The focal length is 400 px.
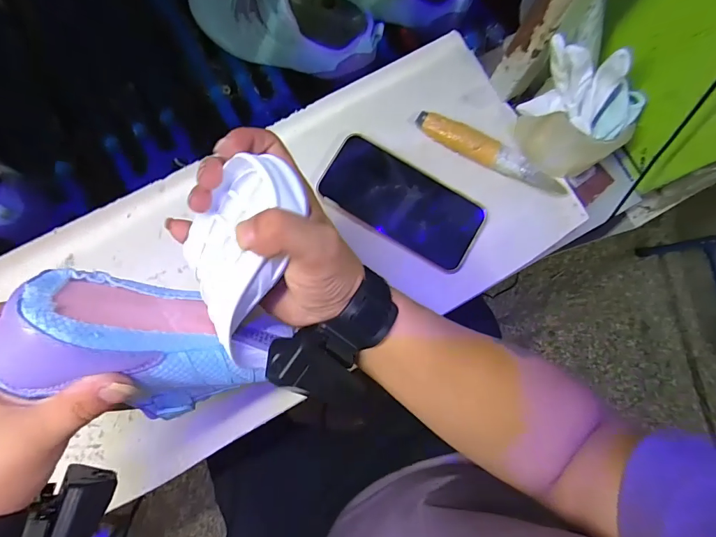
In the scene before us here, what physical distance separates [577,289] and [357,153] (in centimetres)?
115.5

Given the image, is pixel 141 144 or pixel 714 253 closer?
pixel 141 144

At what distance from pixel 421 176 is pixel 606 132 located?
18.0 cm

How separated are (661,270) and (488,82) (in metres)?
1.34

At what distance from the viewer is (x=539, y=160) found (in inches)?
16.51

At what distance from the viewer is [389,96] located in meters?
0.43

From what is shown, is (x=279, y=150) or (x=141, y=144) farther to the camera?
(x=141, y=144)

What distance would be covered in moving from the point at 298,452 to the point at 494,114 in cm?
51.8

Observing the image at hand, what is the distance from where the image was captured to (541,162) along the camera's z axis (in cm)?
41.8

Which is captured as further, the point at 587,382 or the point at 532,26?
the point at 587,382

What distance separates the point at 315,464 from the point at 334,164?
16.76 inches

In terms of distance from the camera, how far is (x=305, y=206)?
23.9 centimetres

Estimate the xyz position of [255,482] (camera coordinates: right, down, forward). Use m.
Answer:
(-0.146, 0.307, 0.570)

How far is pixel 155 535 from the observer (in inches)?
42.89

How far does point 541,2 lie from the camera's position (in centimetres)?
32.2

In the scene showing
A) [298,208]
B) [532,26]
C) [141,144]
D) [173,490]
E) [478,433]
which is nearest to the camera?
[298,208]

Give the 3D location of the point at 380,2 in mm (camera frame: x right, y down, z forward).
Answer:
(27, -323, 484)

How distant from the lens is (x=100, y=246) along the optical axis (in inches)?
16.08

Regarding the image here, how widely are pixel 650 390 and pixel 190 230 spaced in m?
1.58

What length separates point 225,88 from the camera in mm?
512

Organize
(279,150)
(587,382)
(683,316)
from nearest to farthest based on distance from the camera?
1. (279,150)
2. (587,382)
3. (683,316)

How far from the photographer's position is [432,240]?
41.0cm

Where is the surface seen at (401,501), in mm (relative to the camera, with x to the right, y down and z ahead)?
(41, 220, 377)
